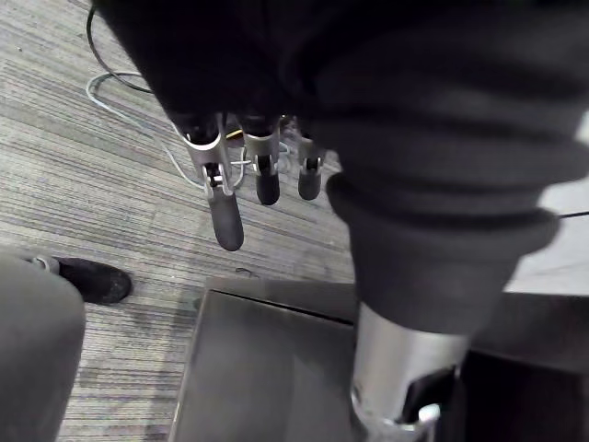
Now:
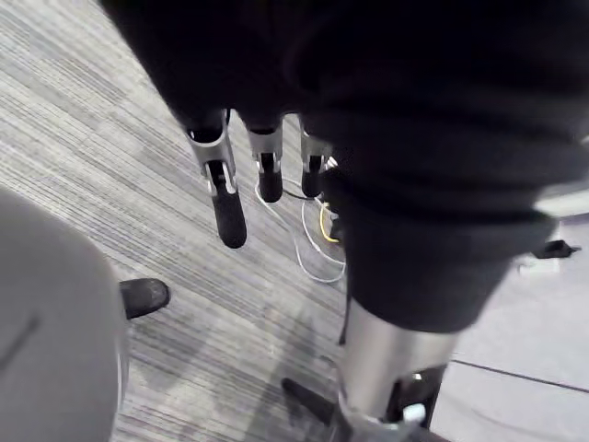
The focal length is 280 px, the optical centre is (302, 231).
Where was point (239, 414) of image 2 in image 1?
[147, 347]
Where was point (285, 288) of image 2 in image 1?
[171, 206]
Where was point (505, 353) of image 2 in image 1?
hidden
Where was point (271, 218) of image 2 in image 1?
[125, 126]
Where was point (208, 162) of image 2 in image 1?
on the gripper
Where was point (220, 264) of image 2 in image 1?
[66, 194]
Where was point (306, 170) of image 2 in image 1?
moved
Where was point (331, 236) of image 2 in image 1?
hidden
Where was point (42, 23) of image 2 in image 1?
out of view
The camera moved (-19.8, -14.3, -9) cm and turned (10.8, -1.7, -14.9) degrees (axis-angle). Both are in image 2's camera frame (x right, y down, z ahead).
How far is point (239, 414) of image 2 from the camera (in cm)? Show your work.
Match in image 1: (147, 347)
Lens distortion: small
Corrected for the turn = (147, 347) rotated by (-10.8, 1.7, 14.9) degrees = (112, 363)
Shift in x = 112 - 239 = -127 px
Pixels from centre = 112 - 302 = -190 px
Depth = (focal length * move right - pixels from centre * move ahead) / shift = (280 * (-19.8) - (-190) * (-9)) / (-127) = (-5544 - 1710) / (-127) = -7254 / (-127) = 57.1 cm
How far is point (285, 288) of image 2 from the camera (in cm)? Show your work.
Match in image 1: (171, 206)
Lens distortion: small
Corrected for the turn = (171, 206) rotated by (-10.8, 1.7, 14.9) degrees = (186, 227)
Shift in x = 186 - 285 = -99 px
Pixels from centre = 186 - 302 = -116 px
Depth = (focal length * move right - pixels from centre * move ahead) / shift = (280 * (-19.8) - (-116) * (-9)) / (-99) = (-5544 - 1044) / (-99) = -6588 / (-99) = 66.5 cm
